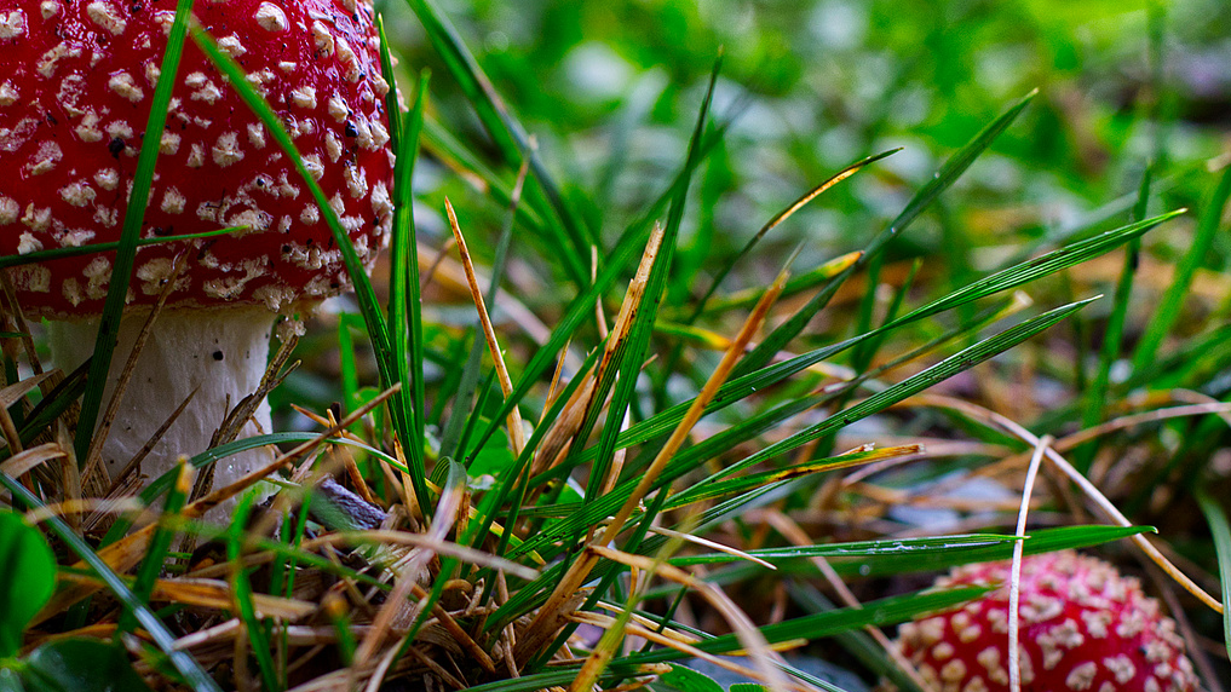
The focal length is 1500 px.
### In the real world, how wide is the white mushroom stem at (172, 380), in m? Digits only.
0.031

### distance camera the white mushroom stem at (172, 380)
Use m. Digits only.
0.226

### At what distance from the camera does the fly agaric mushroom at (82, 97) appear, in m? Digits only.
0.197

